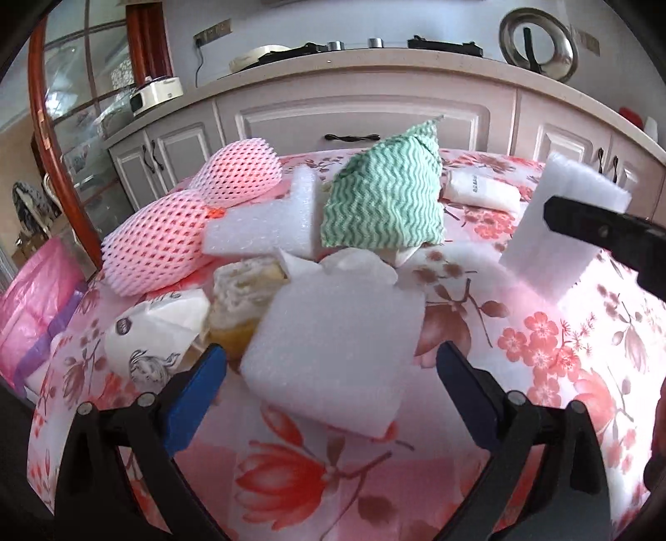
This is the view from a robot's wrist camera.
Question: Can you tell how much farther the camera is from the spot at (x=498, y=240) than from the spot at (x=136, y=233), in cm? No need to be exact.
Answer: 4 centimeters.

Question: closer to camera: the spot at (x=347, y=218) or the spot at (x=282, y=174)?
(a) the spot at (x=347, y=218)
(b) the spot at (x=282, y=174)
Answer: (a)

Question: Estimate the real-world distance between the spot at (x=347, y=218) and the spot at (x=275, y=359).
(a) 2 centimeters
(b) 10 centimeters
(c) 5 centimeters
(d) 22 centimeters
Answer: (b)

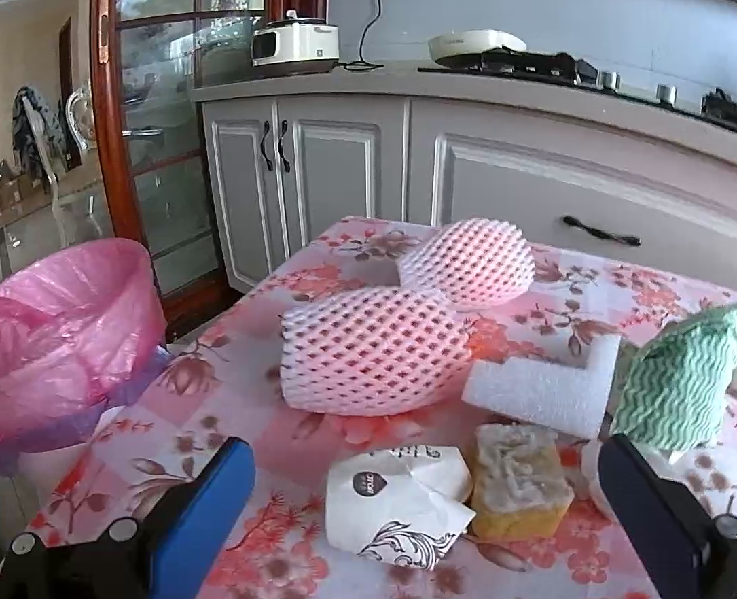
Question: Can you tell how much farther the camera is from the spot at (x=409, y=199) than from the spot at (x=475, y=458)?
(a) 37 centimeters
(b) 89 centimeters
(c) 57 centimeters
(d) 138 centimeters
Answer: (c)

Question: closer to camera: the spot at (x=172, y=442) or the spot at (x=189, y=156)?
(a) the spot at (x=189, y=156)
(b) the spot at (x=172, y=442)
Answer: (b)

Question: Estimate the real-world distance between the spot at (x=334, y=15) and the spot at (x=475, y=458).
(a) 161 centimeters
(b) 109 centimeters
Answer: (a)

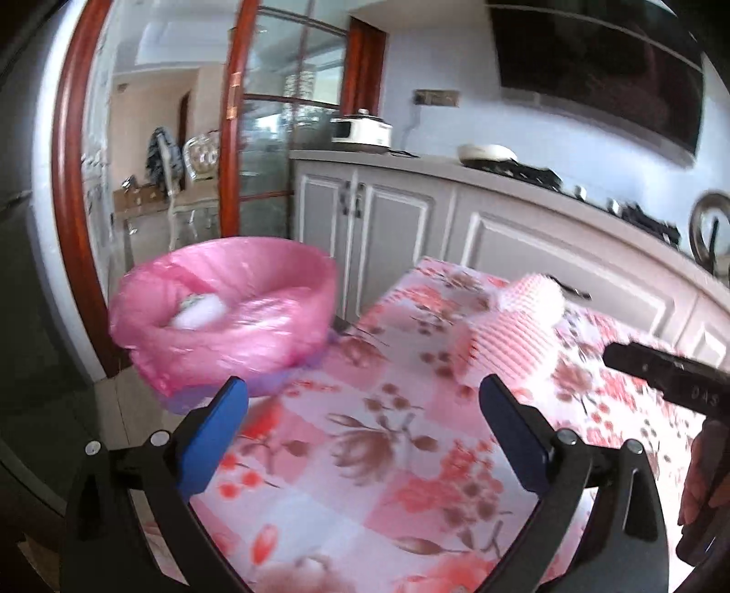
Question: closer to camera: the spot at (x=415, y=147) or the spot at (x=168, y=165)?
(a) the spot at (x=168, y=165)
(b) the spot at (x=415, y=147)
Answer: (b)

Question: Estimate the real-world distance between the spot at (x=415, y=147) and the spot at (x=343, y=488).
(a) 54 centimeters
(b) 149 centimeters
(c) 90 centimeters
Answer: (b)

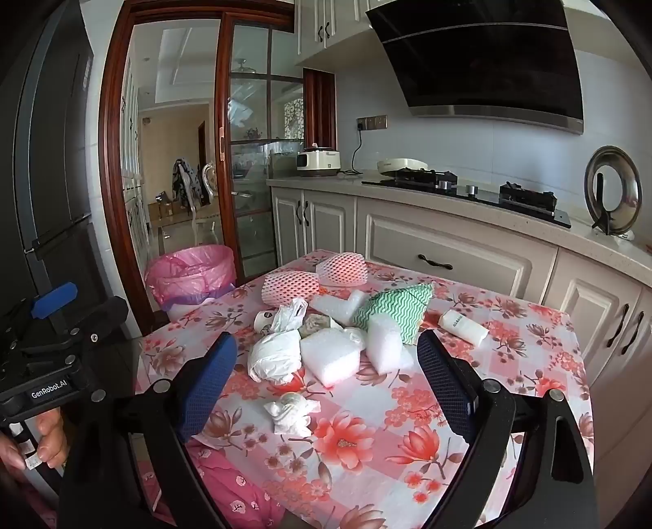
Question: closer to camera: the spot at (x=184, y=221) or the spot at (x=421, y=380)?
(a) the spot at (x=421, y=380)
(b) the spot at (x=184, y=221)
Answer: (a)

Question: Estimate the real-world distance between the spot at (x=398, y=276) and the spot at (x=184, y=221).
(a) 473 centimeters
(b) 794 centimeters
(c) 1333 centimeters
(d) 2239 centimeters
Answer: (a)

